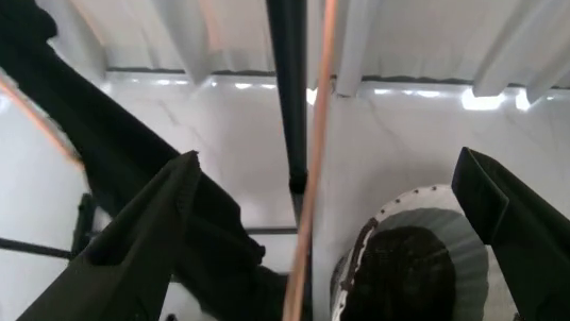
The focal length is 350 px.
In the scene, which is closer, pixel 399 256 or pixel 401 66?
pixel 399 256

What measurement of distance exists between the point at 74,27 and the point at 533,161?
157.7 centimetres

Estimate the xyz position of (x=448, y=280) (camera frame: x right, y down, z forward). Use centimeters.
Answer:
(44.5, 32.6, 90.5)

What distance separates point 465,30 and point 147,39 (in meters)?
1.025

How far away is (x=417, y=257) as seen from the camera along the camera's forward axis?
102.9 centimetres

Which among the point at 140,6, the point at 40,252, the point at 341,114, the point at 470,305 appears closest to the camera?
the point at 470,305

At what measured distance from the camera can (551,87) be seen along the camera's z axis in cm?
111.7

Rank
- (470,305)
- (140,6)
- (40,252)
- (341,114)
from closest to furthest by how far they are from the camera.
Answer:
(470,305)
(40,252)
(140,6)
(341,114)

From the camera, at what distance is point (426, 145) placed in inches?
45.97

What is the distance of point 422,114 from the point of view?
47.67 inches

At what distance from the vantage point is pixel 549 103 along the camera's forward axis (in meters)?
1.202

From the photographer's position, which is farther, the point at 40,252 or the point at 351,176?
the point at 351,176

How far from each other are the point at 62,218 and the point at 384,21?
46.60 inches

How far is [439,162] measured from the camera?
3.753 feet

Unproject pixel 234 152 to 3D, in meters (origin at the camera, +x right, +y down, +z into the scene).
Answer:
(-0.172, -0.026, 1.197)

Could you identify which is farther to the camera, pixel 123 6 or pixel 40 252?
pixel 123 6

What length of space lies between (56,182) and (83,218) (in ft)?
0.634

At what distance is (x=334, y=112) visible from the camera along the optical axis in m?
1.233

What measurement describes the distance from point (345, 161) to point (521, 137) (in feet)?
2.070

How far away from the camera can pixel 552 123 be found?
46.25 inches

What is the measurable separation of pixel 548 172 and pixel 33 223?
1.718 metres

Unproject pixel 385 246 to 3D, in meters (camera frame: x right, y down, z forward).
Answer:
(0.303, 0.259, 1.019)

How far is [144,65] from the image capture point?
1.295m
